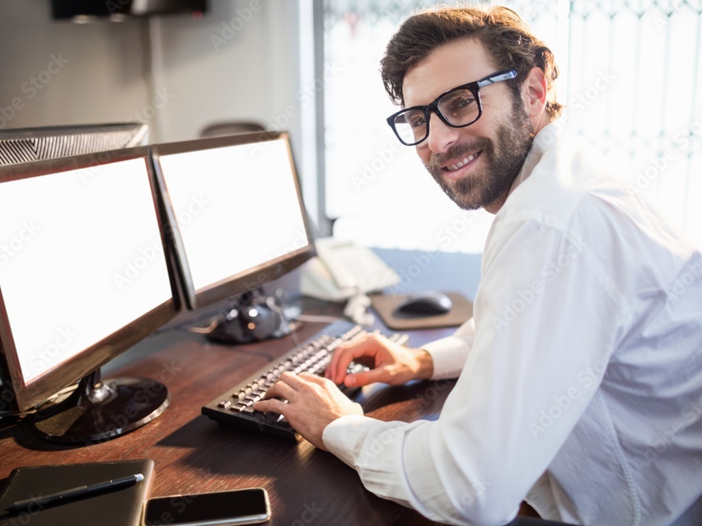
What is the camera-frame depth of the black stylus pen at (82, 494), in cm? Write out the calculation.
Edge pixels: (6, 510), (144, 477)
Real size across the view ≈ 19.3 cm
Apparent size = √((144 − 6)² + (510 − 477)²) = 142 px
Focal length ≈ 650 px
Distance from the camera = focal length × real size ÷ apparent size = 650 × 19.3 ÷ 142 = 88.3 cm
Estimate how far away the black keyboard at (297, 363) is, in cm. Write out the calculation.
Edge pixels: (222, 423), (367, 329)
Real size across the view ≈ 32.5 cm
Apparent size = √((367 − 222)² + (423 − 329)²) = 173 px
Distance from the camera = focal length × real size ÷ apparent size = 650 × 32.5 ÷ 173 = 122.1 cm
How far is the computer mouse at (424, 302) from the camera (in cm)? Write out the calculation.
Edge pixels: (396, 308), (452, 305)
Real size across the view ≈ 14.5 cm
Apparent size = √((452 − 396)² + (308 − 305)²) = 56 px
Distance from the camera = focal length × real size ÷ apparent size = 650 × 14.5 ÷ 56 = 168.3 cm
